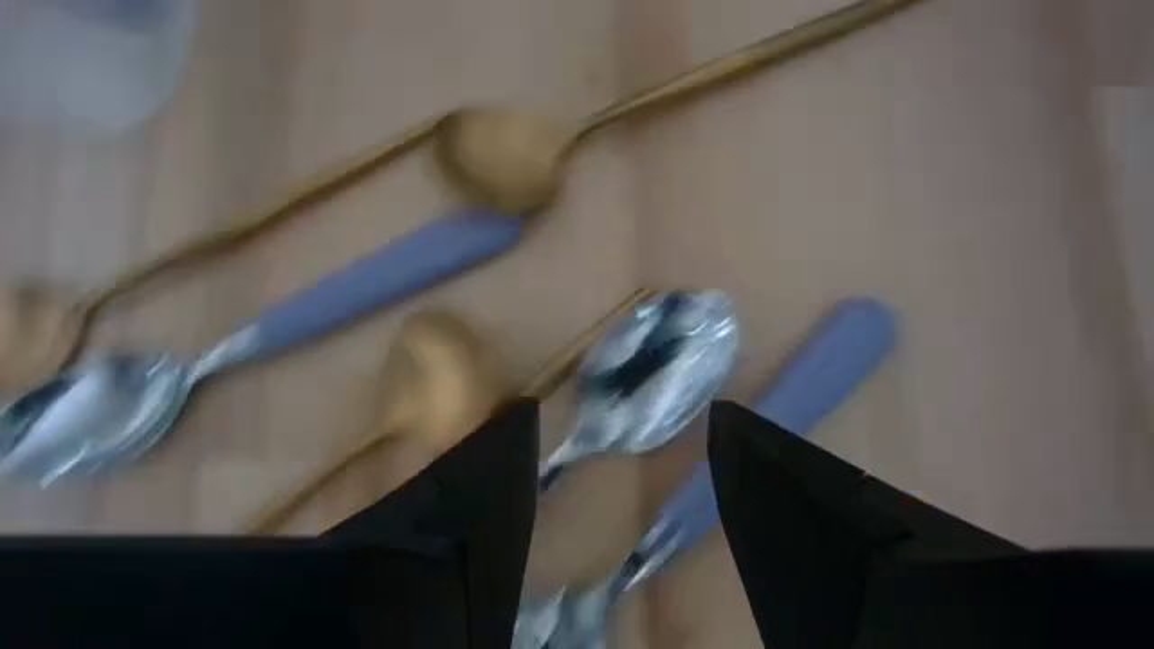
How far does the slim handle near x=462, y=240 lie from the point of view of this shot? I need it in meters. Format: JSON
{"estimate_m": 0.177}
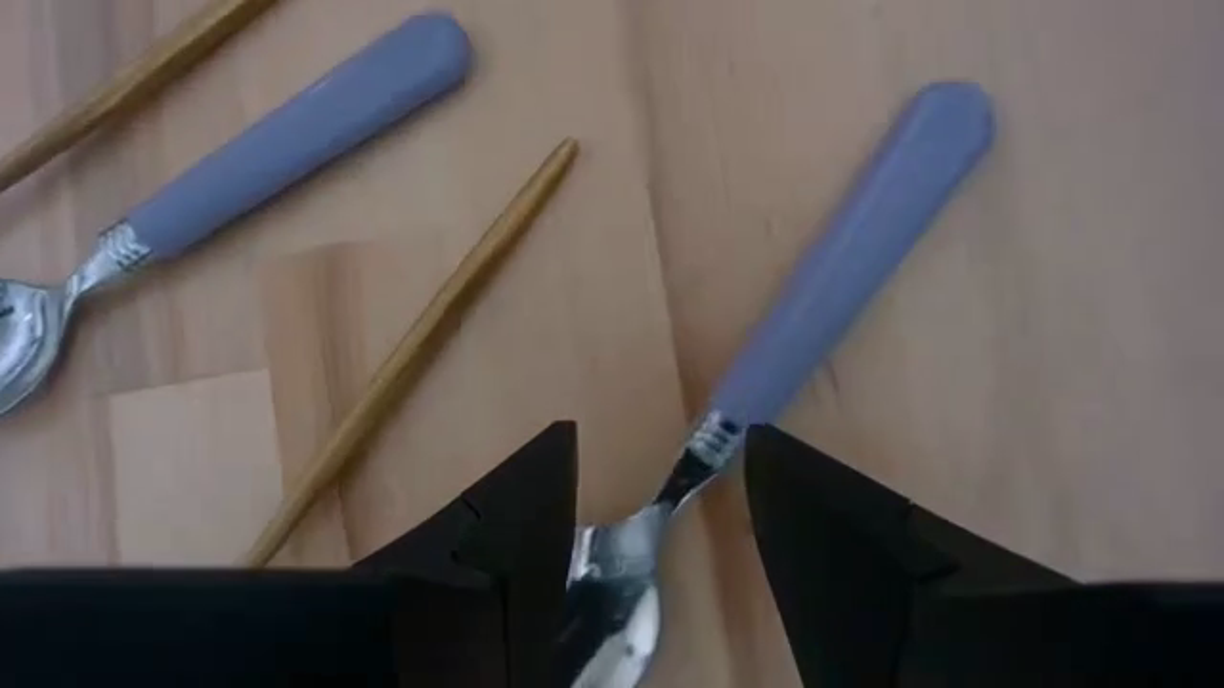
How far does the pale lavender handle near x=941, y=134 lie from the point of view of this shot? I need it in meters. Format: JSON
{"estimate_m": 0.131}
